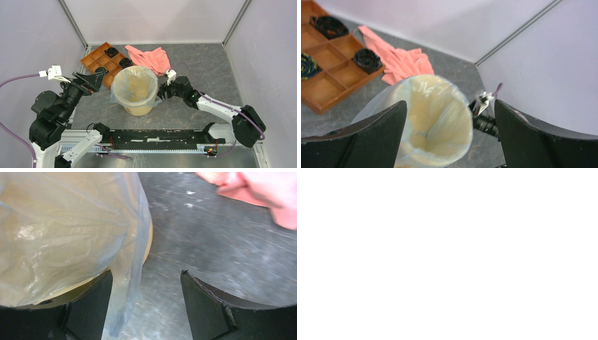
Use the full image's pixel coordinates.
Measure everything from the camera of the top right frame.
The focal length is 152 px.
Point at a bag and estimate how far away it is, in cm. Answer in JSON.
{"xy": [441, 116], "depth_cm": 49.0}
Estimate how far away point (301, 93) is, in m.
0.39
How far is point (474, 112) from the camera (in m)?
0.50
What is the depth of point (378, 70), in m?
0.56
